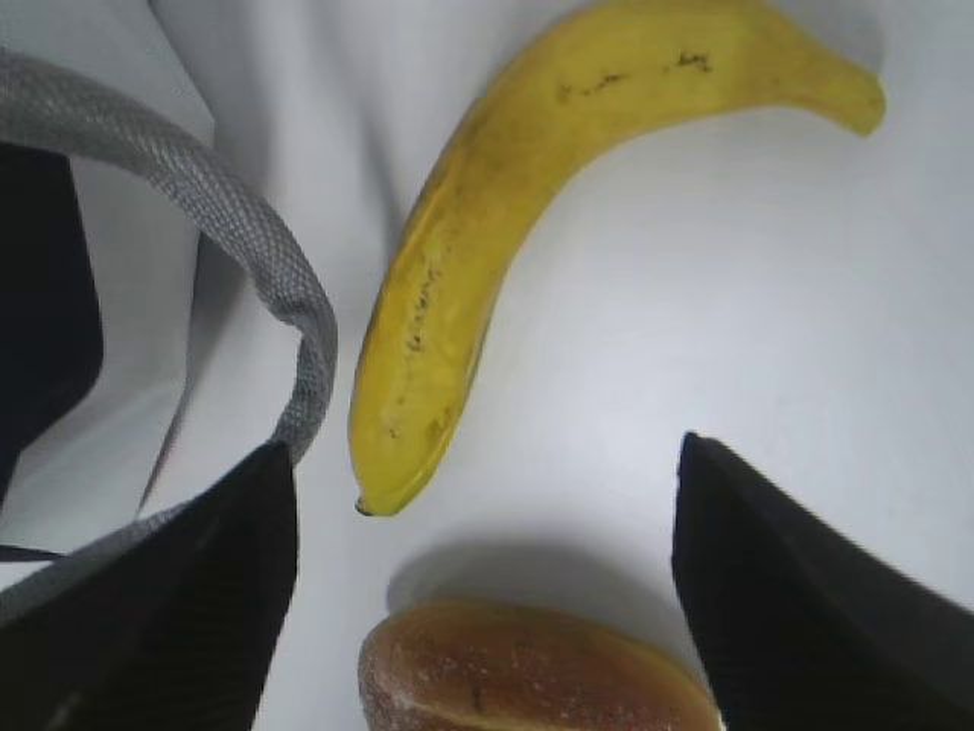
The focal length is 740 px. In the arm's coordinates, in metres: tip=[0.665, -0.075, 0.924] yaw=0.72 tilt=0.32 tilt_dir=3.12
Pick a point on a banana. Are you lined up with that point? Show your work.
Banana: pixel (502, 230)
Spot straight below the gripper: (570, 334)
Gap right in the picture ≈ -0.016 m
Gap up in the picture ≈ 0.035 m
Picture right, in the arm's axes = (cos(yaw), sin(yaw)) = (cos(0.72), sin(0.72)) = (0.752, 0.659)
Picture up, in the arm's axes = (-sin(yaw), cos(yaw)) = (-0.659, 0.752)
Move = gap right × picture right + gap up × picture up = -0.016 × (0.752, 0.659) + 0.035 × (-0.659, 0.752) = (-0.035, 0.016) m
Goal = tip + move = (0.665, -0.075) + (-0.035, 0.016) = (0.630, -0.059) m
Length of the move = √((-0.035)² + 0.016²) = 0.038 m
Lined up (within 0.02 m)? 0.038 ≥ 0.02, so no
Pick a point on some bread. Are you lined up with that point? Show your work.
Bread: pixel (534, 670)
Spot straight below the gripper: (570, 334)
Gap right in the picture ≈ -0.004 m
Gap up in the picture ≈ -0.095 m
Picture right, in the arm's axes = (cos(yaw), sin(yaw)) = (cos(0.72), sin(0.72)) = (0.752, 0.659)
Picture up, in the arm's axes = (-sin(yaw), cos(yaw)) = (-0.659, 0.752)
Move = gap right × picture right + gap up × picture up = -0.004 × (0.752, 0.659) + (-0.095) × (-0.659, 0.752) = (0.060, -0.074) m
Goal = tip + move = (0.665, -0.075) + (0.060, -0.074) = (0.725, -0.149) m
Length of the move = √(0.060² + (-0.074)²) = 0.095 m
Lined up (within 0.02 m)? 0.095 ≥ 0.02, so no
